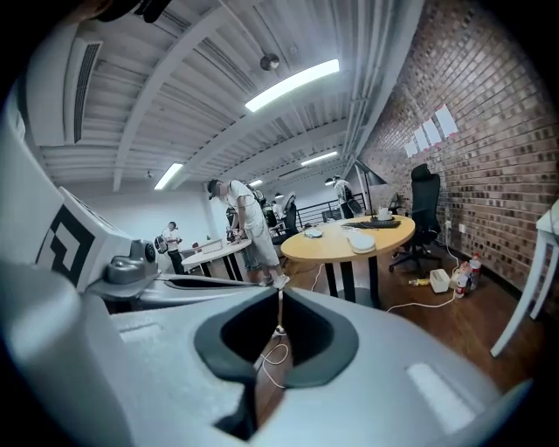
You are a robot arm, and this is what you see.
- Depth reading at the slipper located at column 360, row 243? (in centimetres) Reply in plain English.
- Roughly 56 cm from the viewpoint.
- Which of the spot at column 236, row 103 and the spot at column 217, row 204 is at the front, depth-wise? Reply in plain English.
- Going with the spot at column 236, row 103.
- Does the spot at column 389, row 281 lie farther from the camera than the spot at column 358, row 176? (yes/no)
- No
- Next, the distance between the slipper located at column 360, row 243 and the spot at column 217, row 204. (in centimetres) Reply in plain English.
- Just about 553 cm.
- How far is the spot at column 307, row 136 from me, looking through this camera? (in centimetres) Reply in plain English.
- The camera is 310 cm from the spot at column 307, row 136.
